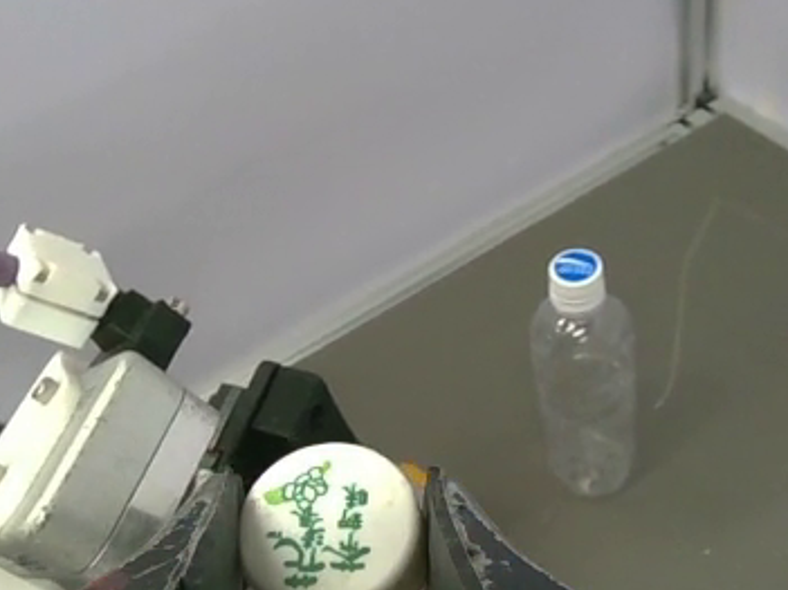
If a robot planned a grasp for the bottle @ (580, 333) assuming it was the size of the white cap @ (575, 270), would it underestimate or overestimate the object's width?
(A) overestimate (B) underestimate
(B) underestimate
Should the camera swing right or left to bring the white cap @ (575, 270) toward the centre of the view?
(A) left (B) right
(B) right
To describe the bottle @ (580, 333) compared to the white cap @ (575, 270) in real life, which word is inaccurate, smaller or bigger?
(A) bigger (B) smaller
(B) smaller
